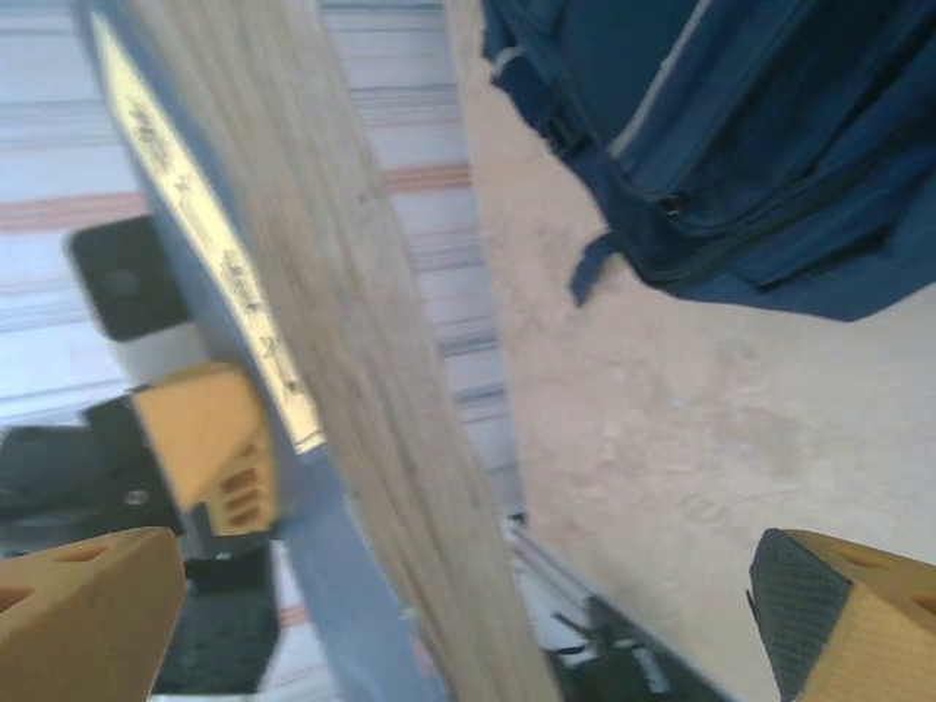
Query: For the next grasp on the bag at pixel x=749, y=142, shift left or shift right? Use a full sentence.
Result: Measured against the claw, the bag at pixel x=749, y=142 lies right.
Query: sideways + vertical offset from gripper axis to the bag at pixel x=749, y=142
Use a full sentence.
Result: Aligning the claw with the bag at pixel x=749, y=142 in the tool frame takes 119 mm right and 41 mm up.
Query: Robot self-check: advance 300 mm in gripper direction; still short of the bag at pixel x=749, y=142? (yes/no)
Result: No.
